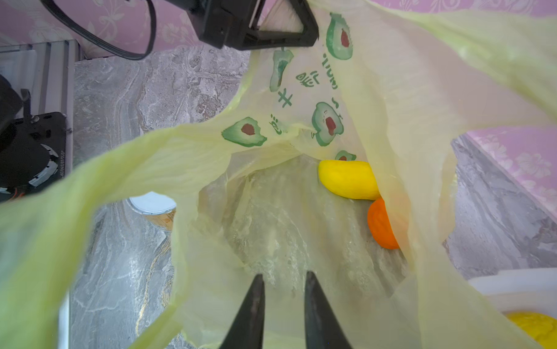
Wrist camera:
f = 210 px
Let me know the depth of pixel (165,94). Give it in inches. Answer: 15.6 inches.
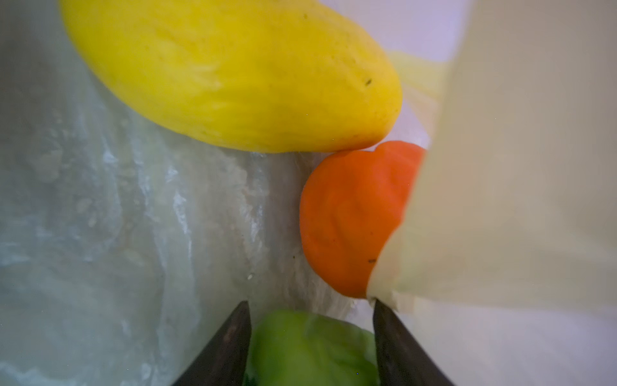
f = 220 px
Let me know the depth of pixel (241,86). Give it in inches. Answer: 2.6 inches.
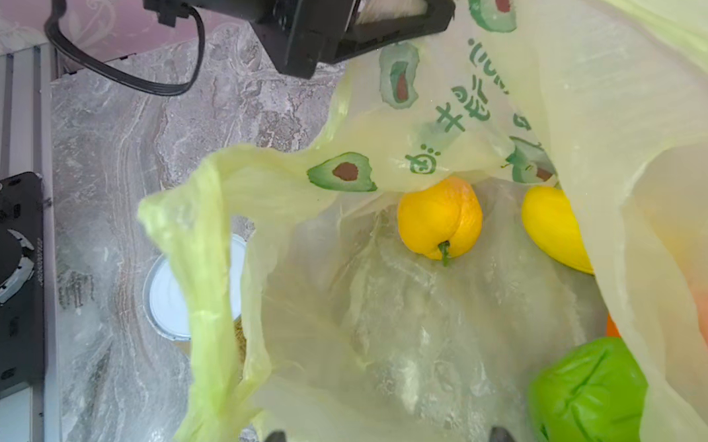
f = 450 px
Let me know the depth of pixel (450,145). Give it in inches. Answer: 10.6 inches.
